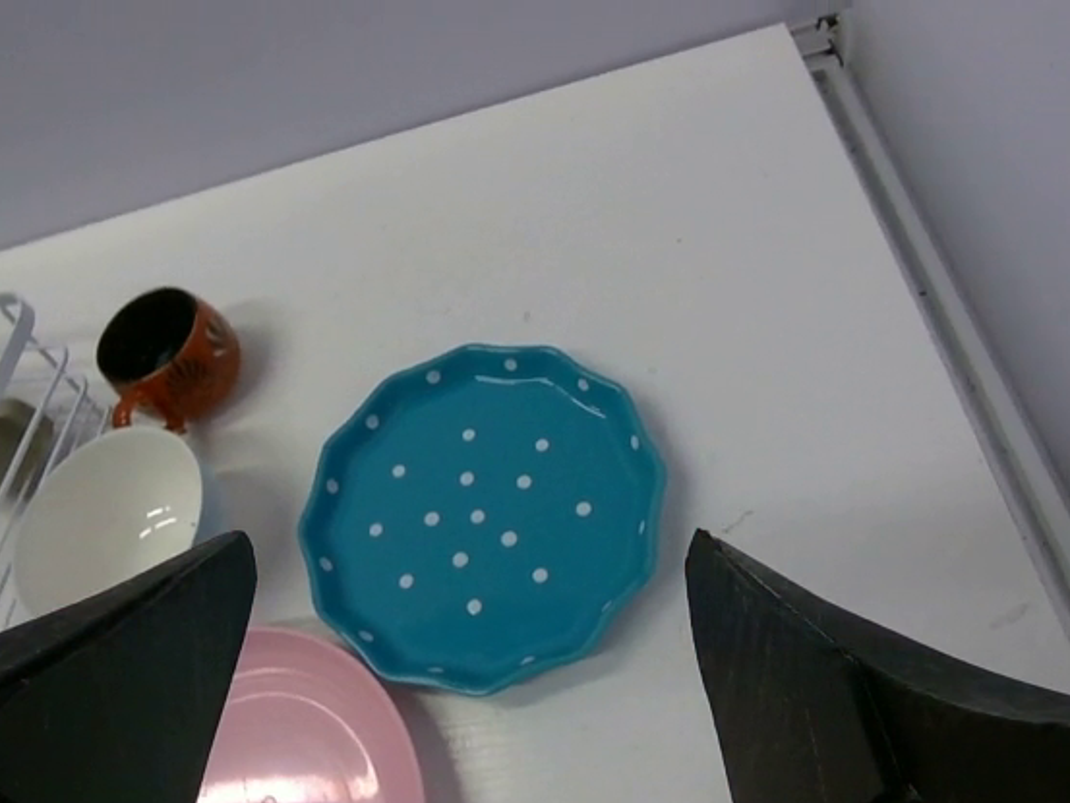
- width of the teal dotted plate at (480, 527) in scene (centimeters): 19.1
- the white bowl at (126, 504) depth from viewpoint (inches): 17.5
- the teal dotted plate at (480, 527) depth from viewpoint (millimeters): 405
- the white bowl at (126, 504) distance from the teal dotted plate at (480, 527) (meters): 0.212
